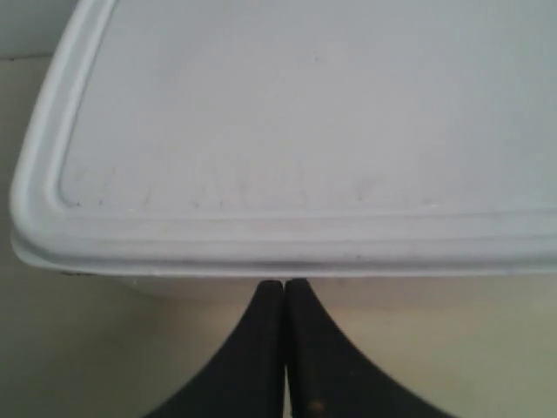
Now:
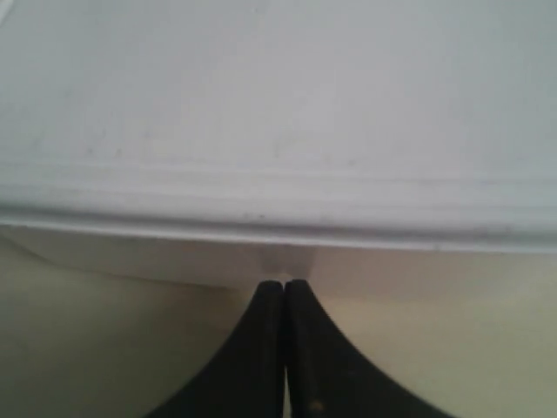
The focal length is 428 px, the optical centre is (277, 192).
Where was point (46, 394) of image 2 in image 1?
[144, 374]
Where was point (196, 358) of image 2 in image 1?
hidden
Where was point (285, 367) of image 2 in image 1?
on the gripper
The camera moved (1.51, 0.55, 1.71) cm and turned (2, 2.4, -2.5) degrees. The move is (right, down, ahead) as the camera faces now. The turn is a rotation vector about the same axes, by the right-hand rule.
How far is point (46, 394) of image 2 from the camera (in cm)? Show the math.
In image 1: (144, 374)
Lens distortion: small
Without the rotation = (144, 374) rotated by (-2, -2.4, 2.5) degrees = (113, 388)
Shift in x = 113 − 46 = 67 px
Pixels from centre = 113 − 277 = -164 px
Depth = (focal length × move right − pixels from centre × move ahead) ÷ shift = (428 × 1.51 − (-164) × 1.71) ÷ 67 = (646.28 − (-280.44)) ÷ 67 = 926.72 ÷ 67 = 13.8 cm
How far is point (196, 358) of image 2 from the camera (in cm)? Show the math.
In image 1: hidden, so can't triangulate
Estimated depth ≈ 13.9 cm
